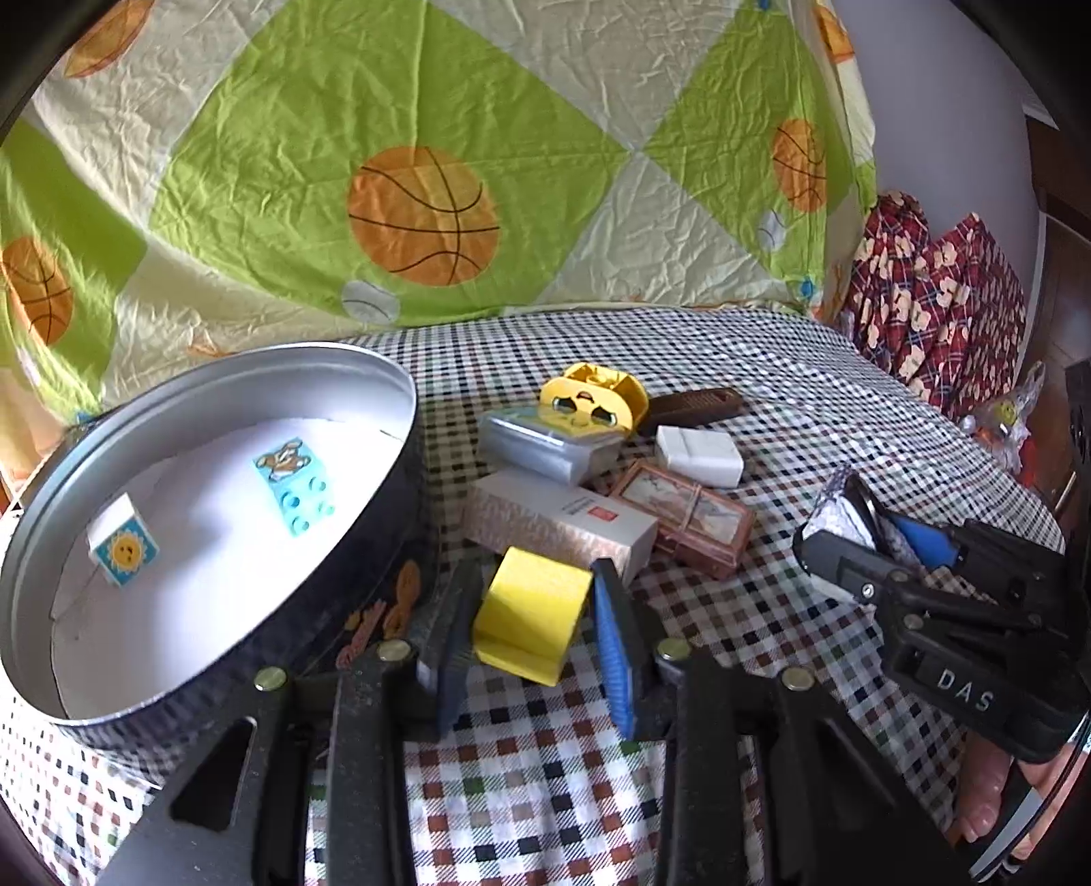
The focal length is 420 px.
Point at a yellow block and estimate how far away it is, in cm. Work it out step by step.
Position in the image: (524, 625)
Edge pixels: (483, 600), (574, 630)
Apparent size = √((574 - 483)² + (630 - 600)²) = 96 px
Actual size ≈ 2.5 cm
Distance from the camera = focal length · actual size / apparent size = 420 · 2.5 / 96 = 10.9 cm
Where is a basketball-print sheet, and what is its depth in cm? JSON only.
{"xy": [631, 127], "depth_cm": 34.9}
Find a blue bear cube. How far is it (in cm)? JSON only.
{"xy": [293, 471], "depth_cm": 18.0}
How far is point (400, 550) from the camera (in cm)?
13.6
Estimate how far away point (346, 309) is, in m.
0.407
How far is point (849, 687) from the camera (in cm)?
12.2
